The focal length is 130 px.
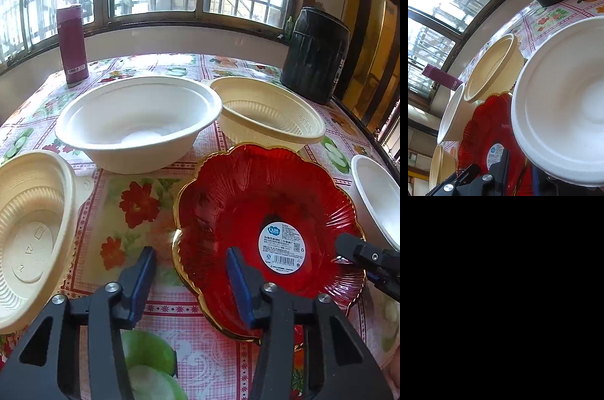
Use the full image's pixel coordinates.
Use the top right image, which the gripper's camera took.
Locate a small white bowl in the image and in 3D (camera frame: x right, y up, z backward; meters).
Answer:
(598, 101), at (0.080, 0.000, -0.091)

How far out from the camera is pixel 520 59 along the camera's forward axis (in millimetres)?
197

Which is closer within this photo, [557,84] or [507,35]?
[557,84]

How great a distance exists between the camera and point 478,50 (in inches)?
51.56

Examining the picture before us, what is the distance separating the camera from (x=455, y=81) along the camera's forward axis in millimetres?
611

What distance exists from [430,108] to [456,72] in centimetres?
93.5

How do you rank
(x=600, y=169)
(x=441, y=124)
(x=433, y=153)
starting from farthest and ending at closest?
(x=433, y=153), (x=441, y=124), (x=600, y=169)

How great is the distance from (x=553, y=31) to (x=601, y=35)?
0.141 m

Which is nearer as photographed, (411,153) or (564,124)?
(564,124)

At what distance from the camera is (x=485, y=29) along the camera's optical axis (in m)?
1.134

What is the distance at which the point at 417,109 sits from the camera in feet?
5.782

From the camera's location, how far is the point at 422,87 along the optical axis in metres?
1.831

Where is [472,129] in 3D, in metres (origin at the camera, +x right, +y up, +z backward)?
(-0.058, -0.052, -0.209)

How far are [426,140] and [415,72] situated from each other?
3.870ft

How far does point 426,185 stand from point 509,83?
232.8 centimetres

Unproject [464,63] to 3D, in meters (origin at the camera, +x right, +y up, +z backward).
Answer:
(-0.484, 0.421, -1.423)

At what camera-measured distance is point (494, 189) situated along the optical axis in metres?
0.064

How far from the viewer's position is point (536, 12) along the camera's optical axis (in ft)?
1.121
